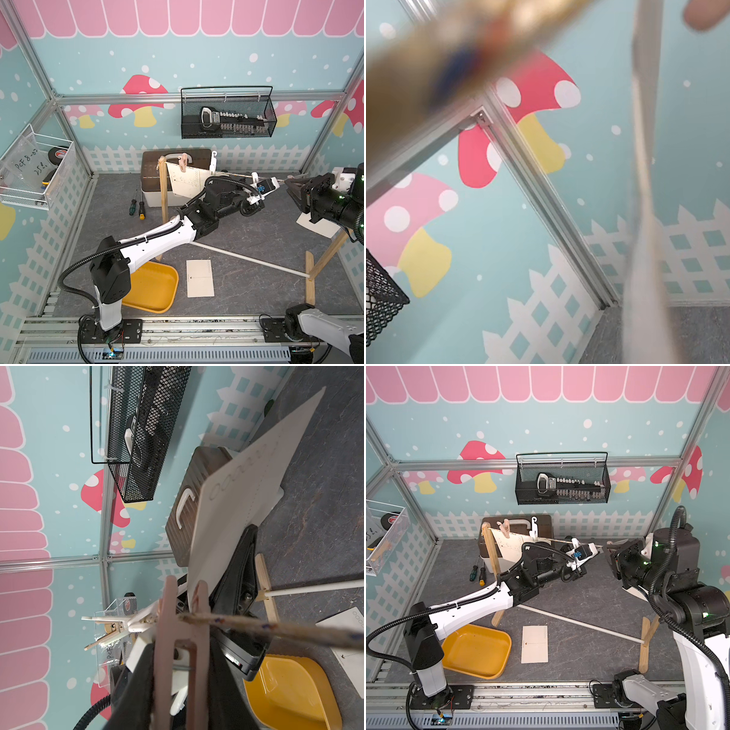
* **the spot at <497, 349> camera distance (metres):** 0.622
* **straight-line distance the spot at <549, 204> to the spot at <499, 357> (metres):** 0.241
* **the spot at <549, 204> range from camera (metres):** 0.700
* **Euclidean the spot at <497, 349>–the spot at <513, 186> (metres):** 0.243
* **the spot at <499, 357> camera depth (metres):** 0.622
